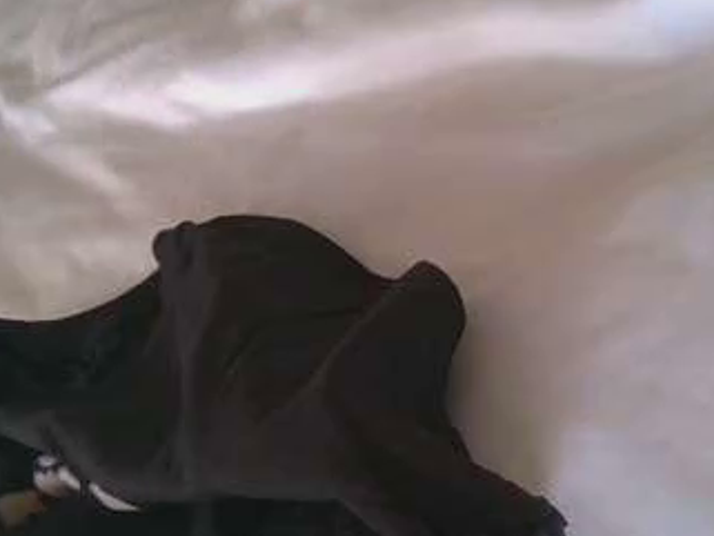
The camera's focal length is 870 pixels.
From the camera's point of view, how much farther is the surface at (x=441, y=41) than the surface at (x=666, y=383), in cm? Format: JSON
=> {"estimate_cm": 19.7}
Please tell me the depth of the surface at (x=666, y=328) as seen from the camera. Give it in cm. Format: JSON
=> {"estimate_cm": 28.9}
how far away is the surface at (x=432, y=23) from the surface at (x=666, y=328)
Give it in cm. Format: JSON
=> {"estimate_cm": 24.9}
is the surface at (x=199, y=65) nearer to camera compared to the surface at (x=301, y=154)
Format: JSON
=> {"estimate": false}
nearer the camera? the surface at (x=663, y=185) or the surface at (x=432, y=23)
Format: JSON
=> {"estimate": "surface at (x=663, y=185)"}
